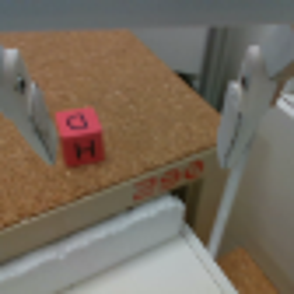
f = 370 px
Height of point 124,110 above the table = 0.0 centimetres
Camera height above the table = 24.6 centimetres
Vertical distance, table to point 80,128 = 3.5 centimetres
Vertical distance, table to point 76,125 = 3.5 centimetres
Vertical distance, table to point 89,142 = 2.4 centimetres
